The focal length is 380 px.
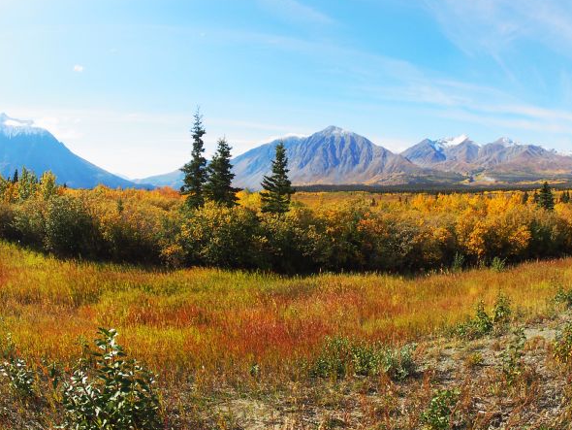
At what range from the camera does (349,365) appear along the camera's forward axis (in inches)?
281

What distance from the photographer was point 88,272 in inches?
672

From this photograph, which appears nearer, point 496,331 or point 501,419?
point 501,419

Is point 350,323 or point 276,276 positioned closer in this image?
point 350,323

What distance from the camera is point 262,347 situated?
8300mm

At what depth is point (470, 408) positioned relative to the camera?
5.65m

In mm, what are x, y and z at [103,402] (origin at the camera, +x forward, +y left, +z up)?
(4768, 2138, -2186)

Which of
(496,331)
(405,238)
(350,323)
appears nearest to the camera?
(496,331)

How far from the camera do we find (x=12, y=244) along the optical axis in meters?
21.0

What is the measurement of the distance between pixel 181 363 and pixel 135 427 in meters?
2.94

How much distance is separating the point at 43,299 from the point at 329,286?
431 inches

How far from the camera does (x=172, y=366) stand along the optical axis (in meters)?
7.42

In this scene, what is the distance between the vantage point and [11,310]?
37.2 ft

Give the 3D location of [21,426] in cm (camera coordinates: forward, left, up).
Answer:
(524, 336, -268)

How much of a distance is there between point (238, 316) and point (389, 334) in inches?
172

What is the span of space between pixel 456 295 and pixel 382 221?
1009 centimetres

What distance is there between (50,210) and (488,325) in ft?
68.4

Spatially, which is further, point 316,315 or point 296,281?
point 296,281

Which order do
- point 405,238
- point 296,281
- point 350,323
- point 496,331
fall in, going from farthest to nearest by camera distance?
1. point 405,238
2. point 296,281
3. point 350,323
4. point 496,331

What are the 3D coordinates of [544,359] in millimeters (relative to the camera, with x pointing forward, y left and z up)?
(6971, -4755, -2635)

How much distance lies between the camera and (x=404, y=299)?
1459cm

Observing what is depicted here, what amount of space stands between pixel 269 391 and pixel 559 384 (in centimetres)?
459

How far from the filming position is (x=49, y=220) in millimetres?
20229
